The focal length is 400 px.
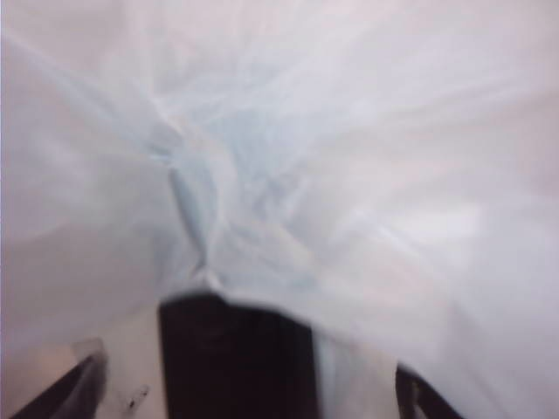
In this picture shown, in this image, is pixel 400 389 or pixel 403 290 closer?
pixel 400 389

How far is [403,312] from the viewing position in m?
0.12

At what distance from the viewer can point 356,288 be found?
0.13 m

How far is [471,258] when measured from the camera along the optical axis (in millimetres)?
109

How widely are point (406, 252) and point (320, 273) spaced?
0.03 meters

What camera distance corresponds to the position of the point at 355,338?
0.13m

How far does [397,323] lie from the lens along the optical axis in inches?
4.83

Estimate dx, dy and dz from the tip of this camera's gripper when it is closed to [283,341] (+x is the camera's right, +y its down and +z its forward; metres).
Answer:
(0.009, 0.008, 0.039)

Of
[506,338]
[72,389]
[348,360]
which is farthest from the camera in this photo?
[348,360]

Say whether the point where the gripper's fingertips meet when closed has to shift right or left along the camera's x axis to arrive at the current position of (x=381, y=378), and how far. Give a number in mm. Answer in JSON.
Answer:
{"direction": "right", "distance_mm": 40}

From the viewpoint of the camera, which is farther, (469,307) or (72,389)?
(469,307)

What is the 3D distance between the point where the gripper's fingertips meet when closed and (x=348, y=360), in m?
0.05

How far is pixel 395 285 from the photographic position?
0.401 feet

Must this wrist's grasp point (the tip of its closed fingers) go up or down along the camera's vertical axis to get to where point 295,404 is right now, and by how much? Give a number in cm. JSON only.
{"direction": "down", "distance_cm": 3.0}

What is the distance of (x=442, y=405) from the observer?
0.08 m

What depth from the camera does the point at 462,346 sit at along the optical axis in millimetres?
112

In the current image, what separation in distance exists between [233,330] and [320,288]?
0.113 feet

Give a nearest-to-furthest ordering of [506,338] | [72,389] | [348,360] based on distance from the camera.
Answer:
[72,389] < [506,338] < [348,360]

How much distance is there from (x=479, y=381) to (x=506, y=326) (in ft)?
0.06

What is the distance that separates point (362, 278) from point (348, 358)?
29mm

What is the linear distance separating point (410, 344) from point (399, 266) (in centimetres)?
2.4

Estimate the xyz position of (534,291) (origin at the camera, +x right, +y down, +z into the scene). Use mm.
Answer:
(63, 21, 101)

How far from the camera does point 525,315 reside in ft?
0.34

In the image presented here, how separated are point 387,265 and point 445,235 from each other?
2.0 cm

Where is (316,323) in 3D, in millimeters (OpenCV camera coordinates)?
(11, 40, 137)

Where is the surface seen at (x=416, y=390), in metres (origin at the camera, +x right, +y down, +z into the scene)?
(0.028, 0.038, 0.084)
